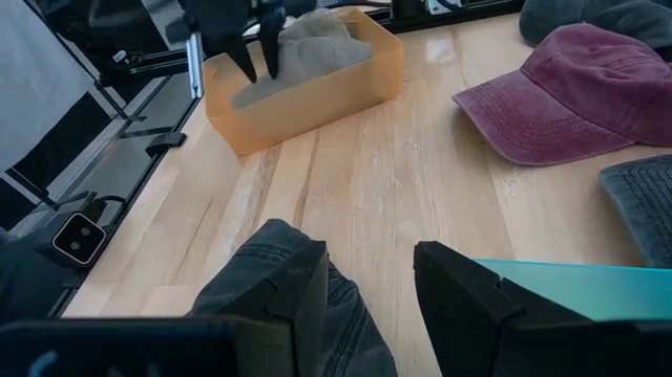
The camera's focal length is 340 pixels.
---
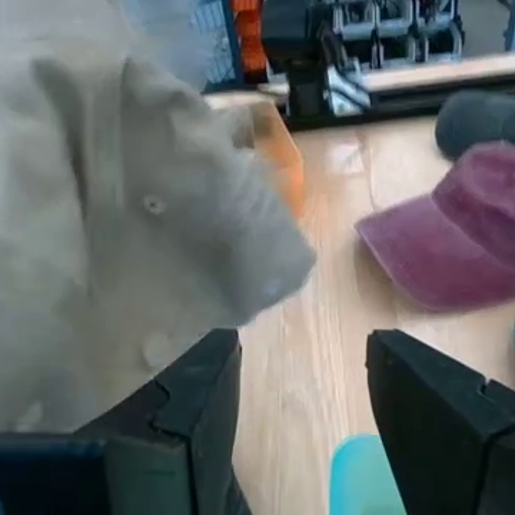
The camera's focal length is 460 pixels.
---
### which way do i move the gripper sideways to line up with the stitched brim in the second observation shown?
right

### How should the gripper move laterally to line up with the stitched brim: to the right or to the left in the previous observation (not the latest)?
right

